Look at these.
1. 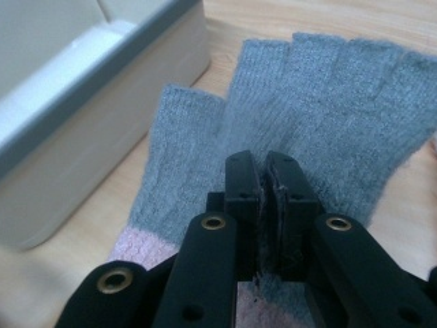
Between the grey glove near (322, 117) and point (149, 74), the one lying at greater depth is point (149, 74).
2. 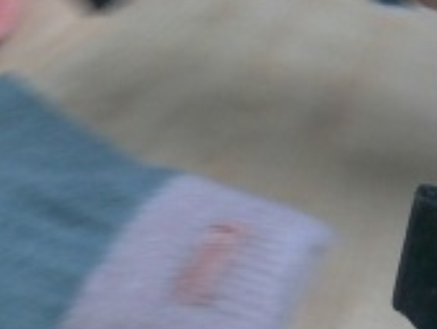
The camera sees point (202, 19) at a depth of 354 millimetres.
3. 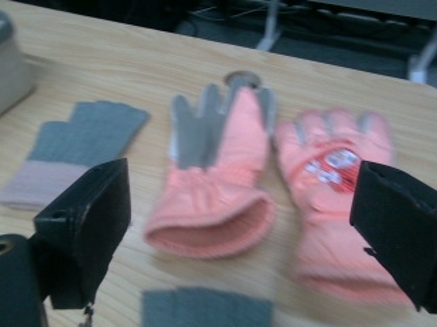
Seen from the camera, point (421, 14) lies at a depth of 1137 millimetres.
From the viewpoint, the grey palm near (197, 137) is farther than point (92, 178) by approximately 204 millimetres.
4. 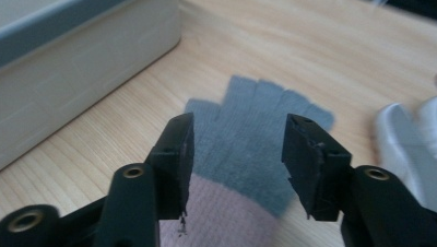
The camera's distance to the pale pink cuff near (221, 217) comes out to 142 millimetres.
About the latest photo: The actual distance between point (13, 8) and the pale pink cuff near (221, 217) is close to 324 millimetres.
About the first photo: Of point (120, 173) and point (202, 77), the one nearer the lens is point (120, 173).
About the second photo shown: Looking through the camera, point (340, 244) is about 221 millimetres away.
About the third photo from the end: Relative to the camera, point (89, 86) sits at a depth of 280 millimetres.
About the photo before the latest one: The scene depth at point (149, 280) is 230 millimetres.
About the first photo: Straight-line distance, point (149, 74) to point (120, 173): 84 millimetres.
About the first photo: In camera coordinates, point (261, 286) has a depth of 83 millimetres.
